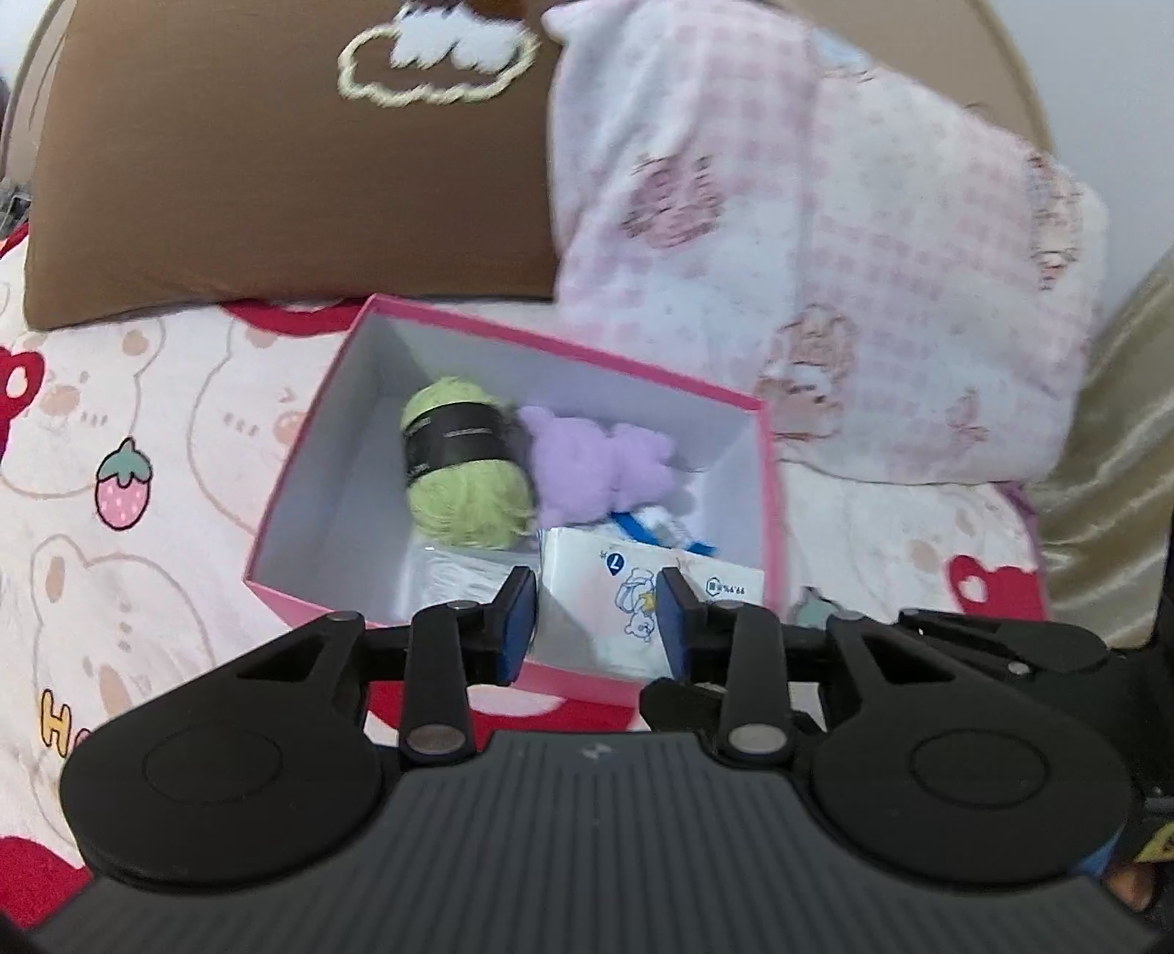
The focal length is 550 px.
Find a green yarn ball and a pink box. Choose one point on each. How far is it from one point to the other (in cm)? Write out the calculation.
Green yarn ball: pixel (466, 466), depth ≈ 33.1 cm
Pink box: pixel (308, 470), depth ≈ 29.1 cm
Offset in the image plane ≈ 8.9 cm
Depth offset = 33.1 − 29.1 = 4.0 cm
Distance = √(offset in the image plane² + depth offset²) = √(8.9² + 4.0²) = 9.8 cm
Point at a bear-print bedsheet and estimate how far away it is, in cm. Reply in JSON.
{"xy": [132, 455], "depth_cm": 32.9}
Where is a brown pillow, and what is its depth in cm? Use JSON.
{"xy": [279, 161], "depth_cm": 34.1}
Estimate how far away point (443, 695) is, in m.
0.069
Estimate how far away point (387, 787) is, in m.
0.053
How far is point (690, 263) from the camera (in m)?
0.390
